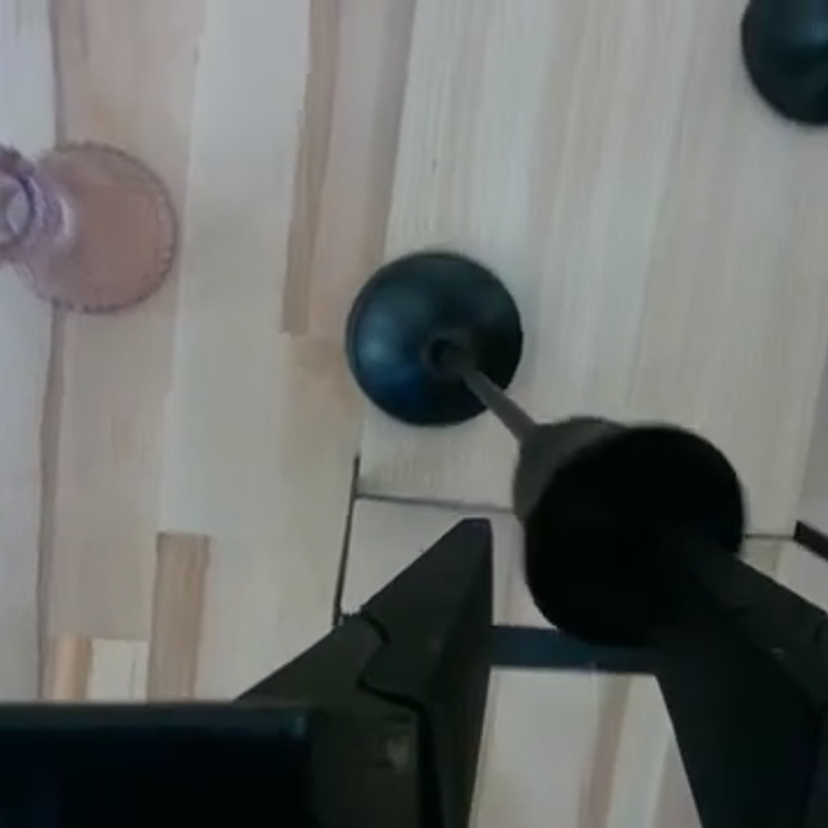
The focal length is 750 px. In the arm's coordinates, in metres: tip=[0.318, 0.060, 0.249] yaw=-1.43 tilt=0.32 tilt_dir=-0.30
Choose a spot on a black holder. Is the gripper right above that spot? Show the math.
Black holder: at (822, 44)
Going straight down, the gripper lands at: (571, 548)
Offset right in the picture ≈ 0.150 m
Offset up in the picture ≈ 0.160 m
Picture right, in the arm's axes = (cos(yaw), sin(yaw)) = (cos(-1.43), sin(-1.43)) = (0.140, -0.990)
Picture up, in the arm's axes = (-sin(yaw), cos(yaw)) = (0.990, 0.140)
Move = offset right × picture right + offset up × picture up = 0.150 × (0.140, -0.990) + 0.160 × (0.990, 0.140) = (0.179, -0.126) m
Target = tip + move = (0.318, 0.060) + (0.179, -0.126) = (0.497, -0.066) m
Distance to move = √(0.179² + (-0.126)²) = 0.219 m
Lined up (within 0.02 m)? 0.219 ≥ 0.02, so no
